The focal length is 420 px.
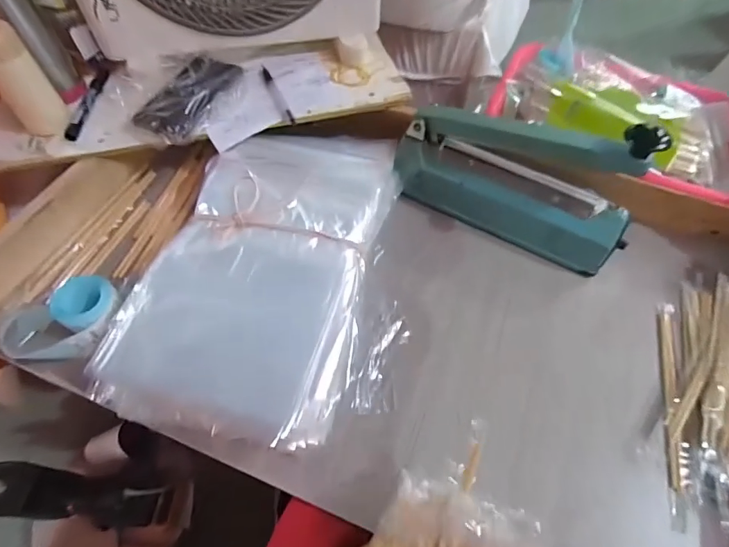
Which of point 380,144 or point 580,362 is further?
point 380,144

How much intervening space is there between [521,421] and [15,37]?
0.69 m

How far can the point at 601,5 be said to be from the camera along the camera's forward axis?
2.03m

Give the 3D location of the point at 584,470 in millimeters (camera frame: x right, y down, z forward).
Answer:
(221, 198, 411)

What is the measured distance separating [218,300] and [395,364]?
0.20 meters

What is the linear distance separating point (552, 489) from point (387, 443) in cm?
16.6

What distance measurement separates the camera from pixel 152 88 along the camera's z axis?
0.59m

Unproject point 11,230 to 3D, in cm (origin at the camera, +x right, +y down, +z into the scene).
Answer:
(-39.4, -4.9, 47.8)

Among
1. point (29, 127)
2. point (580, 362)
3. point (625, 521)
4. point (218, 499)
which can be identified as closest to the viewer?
point (625, 521)

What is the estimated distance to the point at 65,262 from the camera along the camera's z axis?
518 millimetres

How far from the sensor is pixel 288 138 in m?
0.59

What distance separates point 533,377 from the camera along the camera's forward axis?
1.495 ft

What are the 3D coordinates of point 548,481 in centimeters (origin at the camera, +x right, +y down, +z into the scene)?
(18.2, 20.5, 40.5)

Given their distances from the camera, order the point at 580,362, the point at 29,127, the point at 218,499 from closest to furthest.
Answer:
the point at 580,362 < the point at 29,127 < the point at 218,499

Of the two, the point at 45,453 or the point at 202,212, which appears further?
the point at 45,453

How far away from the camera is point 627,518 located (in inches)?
15.33

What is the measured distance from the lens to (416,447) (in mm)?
420

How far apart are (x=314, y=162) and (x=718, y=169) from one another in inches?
21.52

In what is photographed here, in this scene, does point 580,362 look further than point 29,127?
No

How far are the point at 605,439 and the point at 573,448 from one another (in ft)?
0.12

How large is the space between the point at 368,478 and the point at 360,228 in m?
0.27

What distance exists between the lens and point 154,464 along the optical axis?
0.69m

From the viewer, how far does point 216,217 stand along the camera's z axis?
19.31 inches
